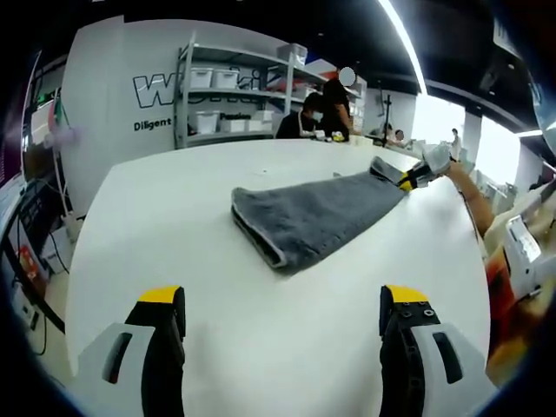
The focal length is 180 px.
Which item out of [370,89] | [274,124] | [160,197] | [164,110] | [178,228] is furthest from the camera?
[370,89]

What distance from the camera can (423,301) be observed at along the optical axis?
0.070 meters

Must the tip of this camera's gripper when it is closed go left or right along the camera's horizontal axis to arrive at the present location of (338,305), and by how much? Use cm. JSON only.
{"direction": "right", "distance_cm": 5.8}

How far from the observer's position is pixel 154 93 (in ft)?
5.244

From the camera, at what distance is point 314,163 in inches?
25.51

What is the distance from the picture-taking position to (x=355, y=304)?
155 mm

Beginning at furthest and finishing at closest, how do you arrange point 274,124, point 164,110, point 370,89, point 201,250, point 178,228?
1. point 370,89
2. point 274,124
3. point 164,110
4. point 178,228
5. point 201,250

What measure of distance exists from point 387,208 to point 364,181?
15.5 cm

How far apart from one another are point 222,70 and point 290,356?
2.360 meters

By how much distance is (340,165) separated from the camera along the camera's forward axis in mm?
667

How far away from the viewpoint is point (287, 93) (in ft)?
7.620

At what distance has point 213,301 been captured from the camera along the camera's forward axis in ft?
0.491

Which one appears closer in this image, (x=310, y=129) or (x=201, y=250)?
(x=201, y=250)

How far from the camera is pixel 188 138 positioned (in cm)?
175.8

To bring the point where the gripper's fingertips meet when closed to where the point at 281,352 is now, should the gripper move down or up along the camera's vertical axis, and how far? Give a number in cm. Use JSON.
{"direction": "down", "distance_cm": 6.3}

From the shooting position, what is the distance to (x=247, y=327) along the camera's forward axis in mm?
131

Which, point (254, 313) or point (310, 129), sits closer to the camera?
point (254, 313)

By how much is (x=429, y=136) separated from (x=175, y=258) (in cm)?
669.2

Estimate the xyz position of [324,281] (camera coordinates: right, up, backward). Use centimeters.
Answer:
(4.7, -7.9, -18.3)

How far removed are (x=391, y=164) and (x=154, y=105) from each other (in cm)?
262.8

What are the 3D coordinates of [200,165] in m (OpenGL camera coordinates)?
(-0.263, 0.139, -0.548)

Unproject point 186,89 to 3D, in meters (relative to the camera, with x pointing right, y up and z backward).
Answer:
(-0.972, 1.213, -1.417)

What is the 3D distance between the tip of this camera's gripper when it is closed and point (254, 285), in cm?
6.2

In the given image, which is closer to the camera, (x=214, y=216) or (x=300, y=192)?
(x=214, y=216)

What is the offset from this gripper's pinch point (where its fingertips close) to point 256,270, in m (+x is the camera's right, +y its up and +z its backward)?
(-0.024, -0.018, -0.068)

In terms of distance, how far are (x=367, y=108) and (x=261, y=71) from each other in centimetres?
375.1

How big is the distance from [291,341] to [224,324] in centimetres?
5.8
